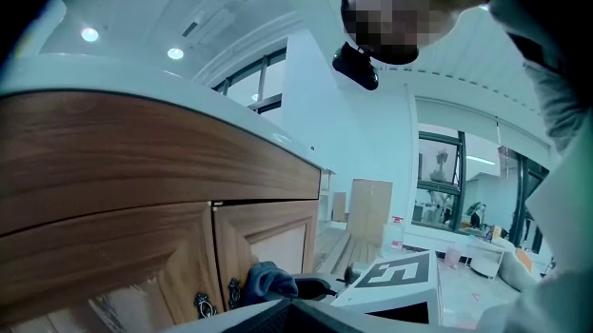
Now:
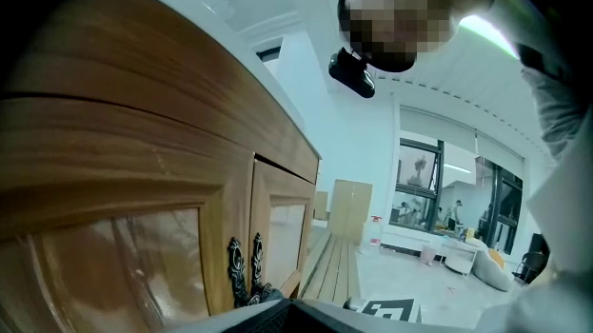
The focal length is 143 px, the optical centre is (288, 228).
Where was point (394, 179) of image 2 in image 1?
[415, 175]
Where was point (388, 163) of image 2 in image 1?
[408, 158]
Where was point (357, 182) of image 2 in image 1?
[376, 180]
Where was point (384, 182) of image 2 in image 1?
[404, 179]
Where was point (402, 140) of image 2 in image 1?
[421, 133]
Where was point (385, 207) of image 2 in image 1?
[406, 207]
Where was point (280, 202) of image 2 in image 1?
[263, 236]
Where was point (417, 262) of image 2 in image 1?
[441, 264]
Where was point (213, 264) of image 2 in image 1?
[182, 317]
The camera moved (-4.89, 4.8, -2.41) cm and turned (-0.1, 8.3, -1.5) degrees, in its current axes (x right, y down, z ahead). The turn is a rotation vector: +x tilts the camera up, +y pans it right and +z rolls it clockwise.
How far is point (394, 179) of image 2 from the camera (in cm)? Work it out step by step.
Same point in image 1: (415, 175)
Lens distortion: too large to triangulate
Depth ≈ 189.8 cm
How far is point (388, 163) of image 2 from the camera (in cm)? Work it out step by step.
Same point in image 1: (408, 158)
Lens distortion: too large to triangulate
Depth ≈ 188.4 cm
